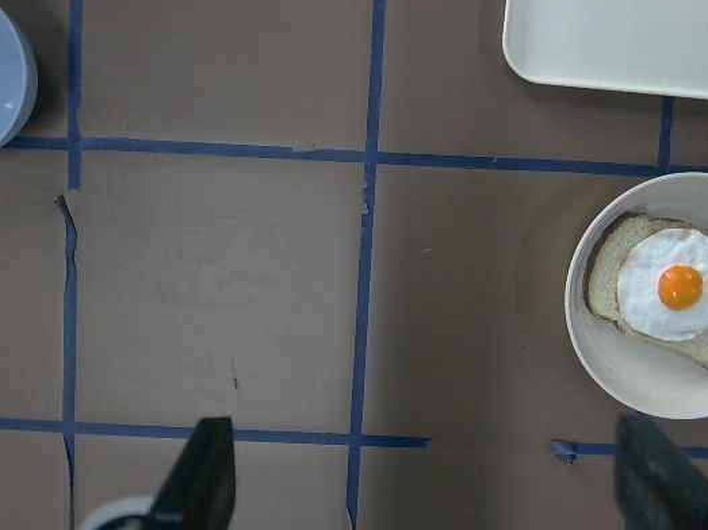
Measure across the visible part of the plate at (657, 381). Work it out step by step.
Actual size ≈ 20.0 cm
Edge pixels: (682, 173), (682, 418)
Apparent size = 418 − 173 = 245 px
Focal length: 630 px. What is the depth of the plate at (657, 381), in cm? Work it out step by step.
Distance from the camera = focal length × actual size ÷ apparent size = 630 × 20.0 ÷ 245 = 51.4 cm
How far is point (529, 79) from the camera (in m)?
0.50
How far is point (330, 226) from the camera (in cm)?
51.7
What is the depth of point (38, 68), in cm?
50.4
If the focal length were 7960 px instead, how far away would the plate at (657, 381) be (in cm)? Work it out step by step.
Distance from the camera = focal length × actual size ÷ apparent size = 7960 × 20.0 ÷ 245 = 649.8 cm
